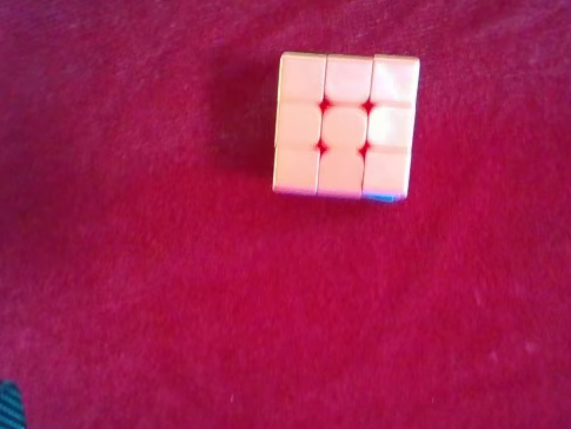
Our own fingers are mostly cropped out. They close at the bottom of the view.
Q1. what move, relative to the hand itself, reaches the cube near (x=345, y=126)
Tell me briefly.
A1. It's 16 mm right, 4 mm up and 188 mm forward.

